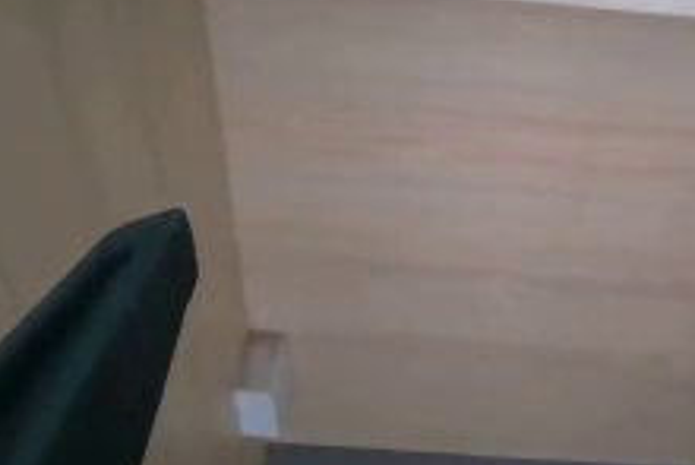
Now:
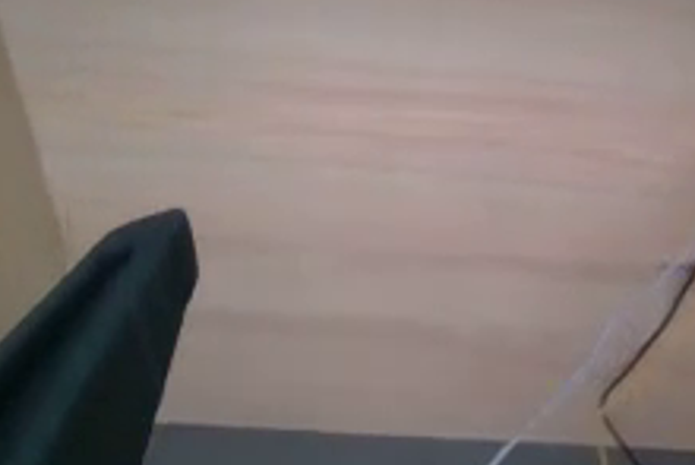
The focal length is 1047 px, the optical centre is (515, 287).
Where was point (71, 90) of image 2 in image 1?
[277, 117]
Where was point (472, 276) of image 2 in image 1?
[651, 304]
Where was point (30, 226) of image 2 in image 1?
[225, 254]
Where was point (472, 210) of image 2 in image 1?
[663, 239]
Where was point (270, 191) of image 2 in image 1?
[462, 219]
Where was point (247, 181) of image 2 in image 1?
[441, 209]
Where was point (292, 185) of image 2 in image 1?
[485, 213]
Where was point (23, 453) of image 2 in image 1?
on the gripper
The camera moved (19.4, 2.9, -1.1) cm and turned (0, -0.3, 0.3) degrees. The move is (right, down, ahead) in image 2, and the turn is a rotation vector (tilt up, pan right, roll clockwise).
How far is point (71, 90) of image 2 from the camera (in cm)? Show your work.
In image 1: (277, 117)
Lens distortion: small
Corrected for the turn = (277, 117) rotated by (0, 0.3, -0.3) degrees = (282, 118)
Shift in x = 282 - 71 = 211 px
Pixels from centre = 282 - 515 = -233 px
Depth = (focal length * move right - pixels from centre * move ahead) / shift = (1047 * 19.4 - (-233) * (-1.1)) / 211 = (20311.8 - 256.3) / 211 = 20055.5 / 211 = 95.0 cm
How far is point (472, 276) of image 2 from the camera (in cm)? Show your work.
In image 1: (651, 304)
Lens distortion: small
Corrected for the turn = (651, 304) rotated by (0, 0.3, -0.3) degrees = (657, 303)
Shift in x = 657 - 472 = 185 px
Pixels from centre = 657 - 515 = 142 px
Depth = (focal length * move right - pixels from centre * move ahead) / shift = (1047 * 19.4 - 142 * (-1.1)) / 185 = (20311.8 - (-156.2)) / 185 = 20468 / 185 = 110.6 cm
